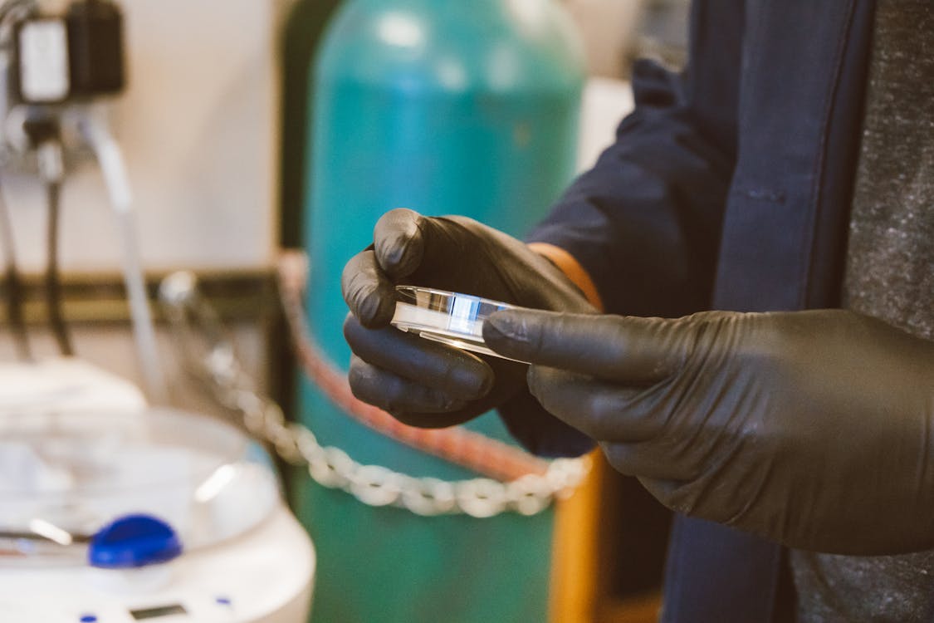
How far into the scene is the white plastic chain located at x=335, y=458, counting from the camera? [millimeters]
1322
How wide should I open the fingers to get around the white plastic chain located at x=335, y=458? [millimeters]
32
Work out how far the blue plastic cap located at x=134, y=542 is from the white plastic chain located at x=335, y=458. [millimeters]
419
What is the length of the blue plastic cap located at x=134, y=542 at its widest or tallest, whichever is longer? [millimeters]
53
Range to the blue plastic cap located at x=134, y=542? [millimeters]
911
